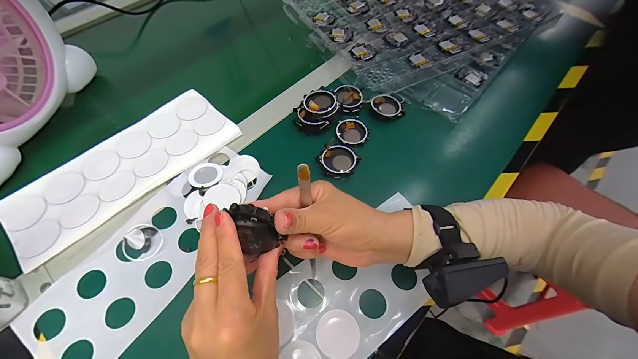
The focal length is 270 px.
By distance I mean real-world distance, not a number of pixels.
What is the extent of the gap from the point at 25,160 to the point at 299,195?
41.0cm

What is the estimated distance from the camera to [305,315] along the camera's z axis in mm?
279

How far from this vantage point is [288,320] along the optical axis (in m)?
0.28

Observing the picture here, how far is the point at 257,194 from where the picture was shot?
0.33 metres

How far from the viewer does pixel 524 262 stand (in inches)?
10.81

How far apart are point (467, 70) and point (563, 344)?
922 millimetres

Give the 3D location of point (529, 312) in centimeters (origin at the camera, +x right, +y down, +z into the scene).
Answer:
(62.2, 39.3, 80.0)

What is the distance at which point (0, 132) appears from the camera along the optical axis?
13.30 inches

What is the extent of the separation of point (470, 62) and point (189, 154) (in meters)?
0.47

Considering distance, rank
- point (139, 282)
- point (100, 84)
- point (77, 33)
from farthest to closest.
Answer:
point (77, 33), point (100, 84), point (139, 282)

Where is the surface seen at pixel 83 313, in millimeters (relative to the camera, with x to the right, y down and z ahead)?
(-237, 135, 272)

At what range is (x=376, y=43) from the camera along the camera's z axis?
1.516ft

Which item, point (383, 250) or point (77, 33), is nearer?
point (383, 250)

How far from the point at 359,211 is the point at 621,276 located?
206 millimetres

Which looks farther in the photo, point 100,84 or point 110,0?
point 110,0

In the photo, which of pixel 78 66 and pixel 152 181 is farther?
pixel 78 66

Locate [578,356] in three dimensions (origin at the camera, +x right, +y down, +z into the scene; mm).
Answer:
(768, 523, 799)

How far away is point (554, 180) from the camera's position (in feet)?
2.36

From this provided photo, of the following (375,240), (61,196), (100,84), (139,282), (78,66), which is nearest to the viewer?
(375,240)

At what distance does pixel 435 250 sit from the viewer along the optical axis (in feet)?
0.80

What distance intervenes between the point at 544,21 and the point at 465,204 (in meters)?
0.51

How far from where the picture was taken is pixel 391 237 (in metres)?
0.24

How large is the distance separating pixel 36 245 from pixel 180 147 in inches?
7.27
